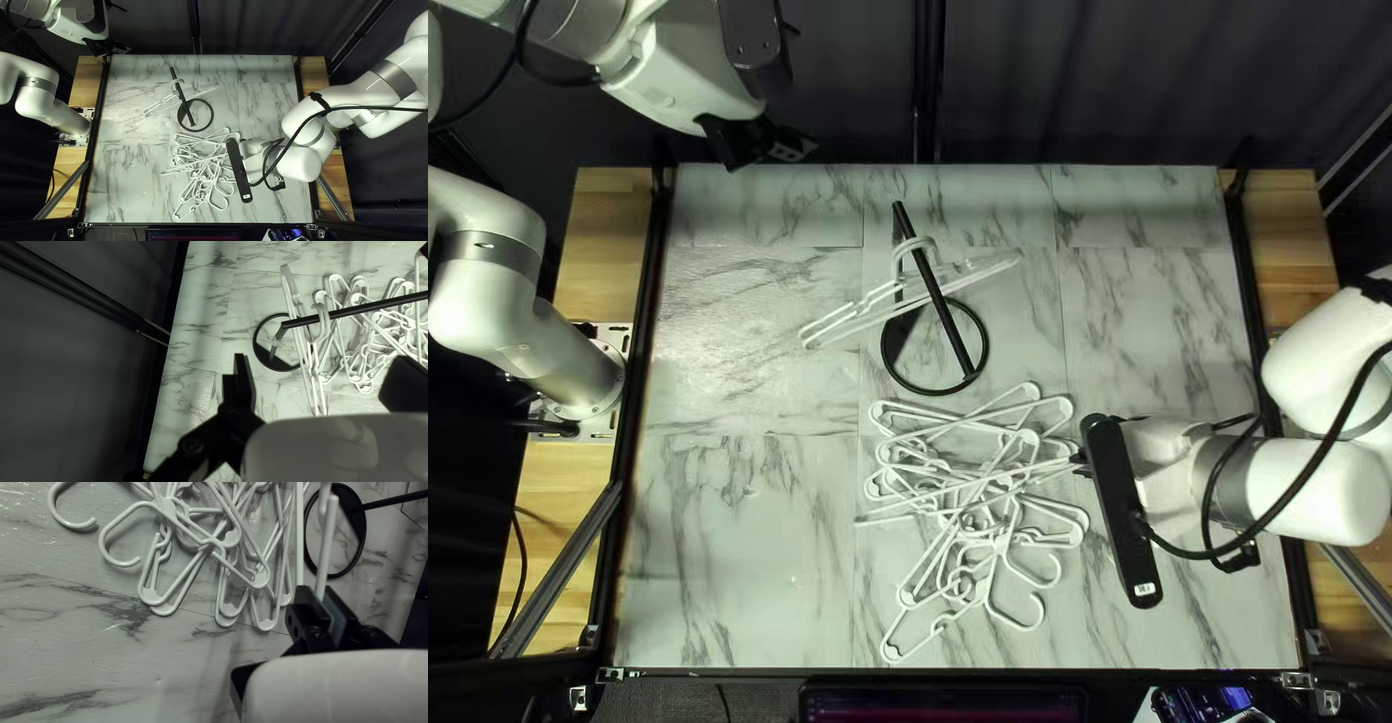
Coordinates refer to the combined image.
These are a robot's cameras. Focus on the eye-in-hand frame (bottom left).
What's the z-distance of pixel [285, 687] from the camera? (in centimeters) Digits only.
6.8
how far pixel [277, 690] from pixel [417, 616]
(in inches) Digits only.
31.2
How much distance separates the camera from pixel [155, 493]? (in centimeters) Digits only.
27.4
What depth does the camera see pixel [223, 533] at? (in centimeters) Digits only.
32.5
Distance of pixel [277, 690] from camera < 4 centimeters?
no
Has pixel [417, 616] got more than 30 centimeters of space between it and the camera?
yes
